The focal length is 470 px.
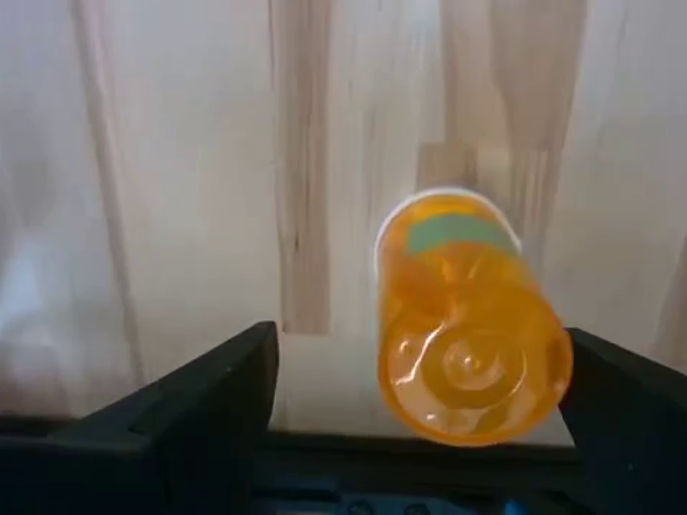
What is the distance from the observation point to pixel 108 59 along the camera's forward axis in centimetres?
16.5

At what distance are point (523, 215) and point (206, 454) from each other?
144 mm

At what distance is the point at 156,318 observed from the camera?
20.0 centimetres

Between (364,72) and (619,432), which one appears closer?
(619,432)

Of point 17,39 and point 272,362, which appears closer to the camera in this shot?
point 272,362

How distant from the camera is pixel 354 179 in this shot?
17.6cm

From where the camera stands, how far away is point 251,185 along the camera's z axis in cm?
17.8

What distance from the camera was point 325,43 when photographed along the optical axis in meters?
0.160

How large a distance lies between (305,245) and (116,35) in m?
0.097

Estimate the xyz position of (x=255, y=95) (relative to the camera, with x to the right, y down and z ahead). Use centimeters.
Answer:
(-3.1, -5.8, 16.7)

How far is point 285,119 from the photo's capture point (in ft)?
0.555

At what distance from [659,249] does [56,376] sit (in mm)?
260

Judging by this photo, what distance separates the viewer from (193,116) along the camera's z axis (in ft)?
0.558

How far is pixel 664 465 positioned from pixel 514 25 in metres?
0.142

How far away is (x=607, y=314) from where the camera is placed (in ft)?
0.620

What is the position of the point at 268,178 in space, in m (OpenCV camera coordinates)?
(-0.028, -0.030, 0.177)

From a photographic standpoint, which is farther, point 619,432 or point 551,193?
point 551,193
